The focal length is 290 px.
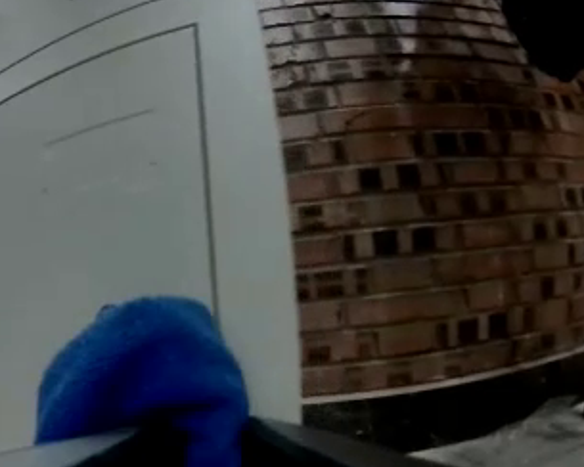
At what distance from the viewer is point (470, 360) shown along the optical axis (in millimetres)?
531

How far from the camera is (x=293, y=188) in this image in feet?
1.868

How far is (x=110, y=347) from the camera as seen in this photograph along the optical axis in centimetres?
7.2

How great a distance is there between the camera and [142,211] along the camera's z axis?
0.114 meters

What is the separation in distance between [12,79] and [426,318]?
2.157ft

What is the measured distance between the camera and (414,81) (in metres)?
0.620

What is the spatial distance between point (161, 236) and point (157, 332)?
0.047 meters

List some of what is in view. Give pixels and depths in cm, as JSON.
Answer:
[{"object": "cloth", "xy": [159, 418], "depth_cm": 7.3}, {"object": "brick wall", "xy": [462, 169], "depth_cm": 59.2}, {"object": "door", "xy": [77, 230], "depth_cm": 11.2}]

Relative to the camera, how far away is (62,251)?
4.31 inches

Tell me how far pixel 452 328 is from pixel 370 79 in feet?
1.733

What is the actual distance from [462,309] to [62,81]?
66.9cm

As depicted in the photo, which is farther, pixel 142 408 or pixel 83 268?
pixel 83 268

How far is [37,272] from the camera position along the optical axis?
0.107m

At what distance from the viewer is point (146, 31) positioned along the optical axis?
13.1 centimetres

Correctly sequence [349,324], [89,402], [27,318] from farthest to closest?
1. [349,324]
2. [27,318]
3. [89,402]

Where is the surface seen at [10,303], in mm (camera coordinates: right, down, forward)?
(-146, 33, 103)

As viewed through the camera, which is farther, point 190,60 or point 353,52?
point 353,52

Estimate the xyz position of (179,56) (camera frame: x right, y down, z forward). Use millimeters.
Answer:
(-51, -91, 128)
